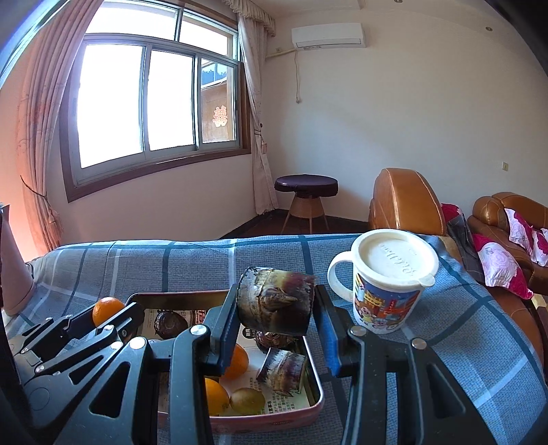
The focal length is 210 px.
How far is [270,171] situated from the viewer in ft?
7.628

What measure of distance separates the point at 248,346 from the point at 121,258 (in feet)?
0.847

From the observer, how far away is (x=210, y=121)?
1709mm

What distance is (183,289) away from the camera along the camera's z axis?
273 millimetres

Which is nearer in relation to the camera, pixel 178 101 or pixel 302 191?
pixel 178 101

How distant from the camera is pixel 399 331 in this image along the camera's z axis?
0.206 meters

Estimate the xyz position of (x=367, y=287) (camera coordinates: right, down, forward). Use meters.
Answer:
(0.089, 0.051, 0.188)

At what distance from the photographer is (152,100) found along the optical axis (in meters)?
1.099

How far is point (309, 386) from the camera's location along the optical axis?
0.508 ft

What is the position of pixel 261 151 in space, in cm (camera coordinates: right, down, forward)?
(-16.1, -92.0, 216.4)

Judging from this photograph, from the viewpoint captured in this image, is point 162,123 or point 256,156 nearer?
point 162,123

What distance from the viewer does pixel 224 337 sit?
3.01 inches

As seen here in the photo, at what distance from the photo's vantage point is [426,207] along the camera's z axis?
0.852 metres

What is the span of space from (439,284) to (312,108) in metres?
2.323

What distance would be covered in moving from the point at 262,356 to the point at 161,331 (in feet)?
0.382

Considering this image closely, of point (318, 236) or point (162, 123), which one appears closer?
point (318, 236)

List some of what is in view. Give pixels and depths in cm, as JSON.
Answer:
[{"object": "white lidded mug", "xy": [390, 277], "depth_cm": 16.7}, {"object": "kiwi", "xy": [247, 401], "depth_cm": 13.0}, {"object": "dark stool", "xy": [306, 186], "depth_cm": 178.6}]

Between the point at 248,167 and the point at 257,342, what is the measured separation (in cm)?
220.0
